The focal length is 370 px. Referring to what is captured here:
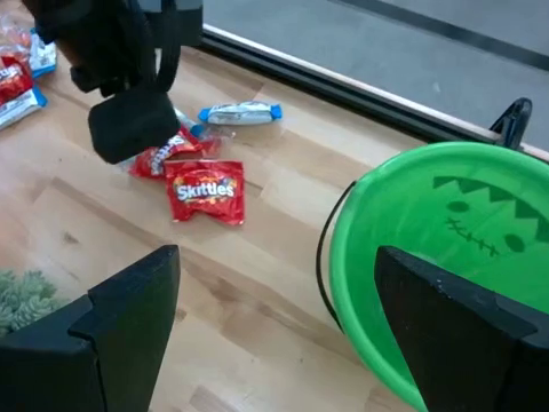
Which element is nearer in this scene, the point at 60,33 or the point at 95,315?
the point at 95,315

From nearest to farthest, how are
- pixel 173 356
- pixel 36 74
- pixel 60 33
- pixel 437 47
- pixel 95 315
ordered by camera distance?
pixel 95 315
pixel 60 33
pixel 173 356
pixel 36 74
pixel 437 47

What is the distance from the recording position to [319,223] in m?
0.37

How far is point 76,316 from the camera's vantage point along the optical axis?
6.5 cm

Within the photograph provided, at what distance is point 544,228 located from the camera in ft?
0.84

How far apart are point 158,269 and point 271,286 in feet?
0.90

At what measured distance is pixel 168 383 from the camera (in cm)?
32.6

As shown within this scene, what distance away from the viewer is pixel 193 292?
1.167 ft

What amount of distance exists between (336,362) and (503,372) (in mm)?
285

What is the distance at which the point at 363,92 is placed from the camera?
415 millimetres

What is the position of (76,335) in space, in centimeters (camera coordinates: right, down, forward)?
(-3.2, 2.1, 5.9)

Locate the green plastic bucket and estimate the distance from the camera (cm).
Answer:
(461, 253), 33.4 cm

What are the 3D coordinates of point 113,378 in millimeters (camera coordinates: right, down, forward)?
(-29, 31, 65)

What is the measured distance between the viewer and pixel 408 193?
0.921ft

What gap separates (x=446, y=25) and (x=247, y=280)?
1.61 meters

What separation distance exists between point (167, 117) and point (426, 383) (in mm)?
234

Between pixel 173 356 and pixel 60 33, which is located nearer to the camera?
pixel 60 33

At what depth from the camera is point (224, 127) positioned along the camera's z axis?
420 mm
